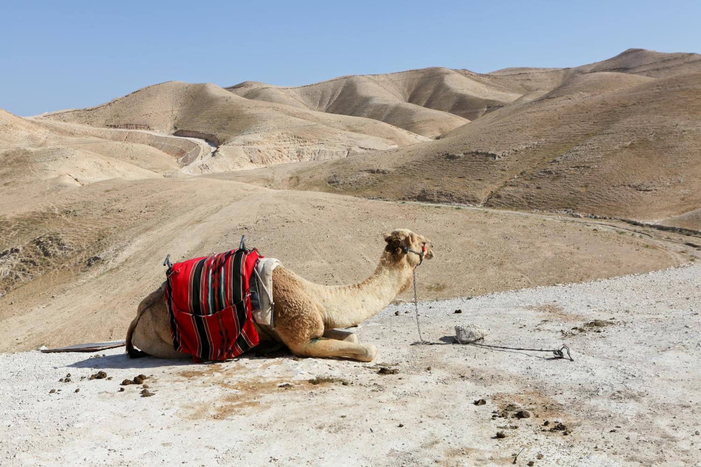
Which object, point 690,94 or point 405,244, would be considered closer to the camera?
point 405,244

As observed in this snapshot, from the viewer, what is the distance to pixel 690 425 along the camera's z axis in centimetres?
523

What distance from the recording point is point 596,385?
20.7ft

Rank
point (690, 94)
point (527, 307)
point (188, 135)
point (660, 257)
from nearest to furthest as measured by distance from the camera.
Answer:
1. point (527, 307)
2. point (660, 257)
3. point (690, 94)
4. point (188, 135)

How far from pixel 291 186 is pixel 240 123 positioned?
3059 centimetres

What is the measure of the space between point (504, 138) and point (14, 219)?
3217 cm

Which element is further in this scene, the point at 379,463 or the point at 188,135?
the point at 188,135

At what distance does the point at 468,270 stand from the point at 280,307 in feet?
40.9

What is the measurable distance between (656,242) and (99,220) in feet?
75.9

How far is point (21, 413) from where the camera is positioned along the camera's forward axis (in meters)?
5.58

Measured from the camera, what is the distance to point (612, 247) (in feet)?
67.2

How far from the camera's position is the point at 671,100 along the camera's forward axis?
40.2 metres

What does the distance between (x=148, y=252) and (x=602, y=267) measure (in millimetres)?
15792

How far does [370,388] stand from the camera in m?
6.39

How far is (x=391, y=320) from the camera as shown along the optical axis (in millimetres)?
10883

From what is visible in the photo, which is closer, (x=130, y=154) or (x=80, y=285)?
(x=80, y=285)

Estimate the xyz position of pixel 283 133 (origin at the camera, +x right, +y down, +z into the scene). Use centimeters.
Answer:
(-737, -1102, 6262)

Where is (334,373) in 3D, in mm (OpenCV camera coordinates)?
(-191, 1708, 6949)

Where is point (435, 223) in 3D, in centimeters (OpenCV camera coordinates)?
(356, -42, 2388)

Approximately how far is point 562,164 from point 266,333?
31.9m

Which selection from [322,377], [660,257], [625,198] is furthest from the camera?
[625,198]

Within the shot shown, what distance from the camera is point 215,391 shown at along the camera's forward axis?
618 centimetres

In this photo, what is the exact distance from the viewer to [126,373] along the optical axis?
22.9ft
